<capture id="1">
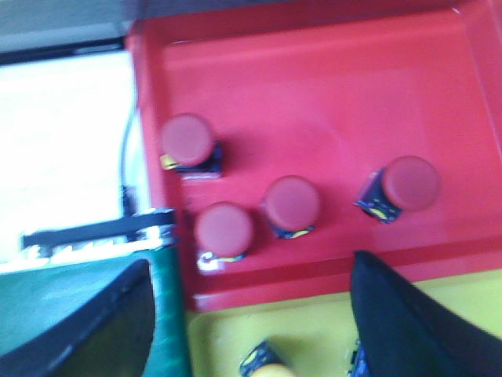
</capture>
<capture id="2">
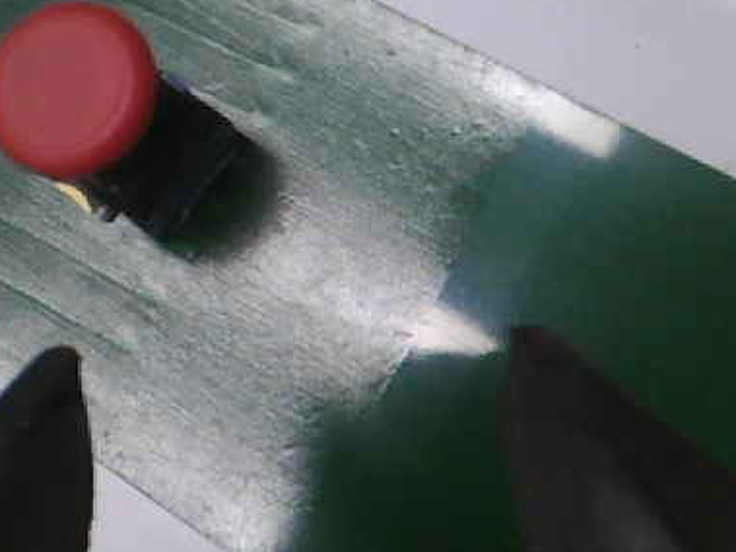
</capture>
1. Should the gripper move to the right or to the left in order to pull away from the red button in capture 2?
right
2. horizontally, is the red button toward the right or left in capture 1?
right
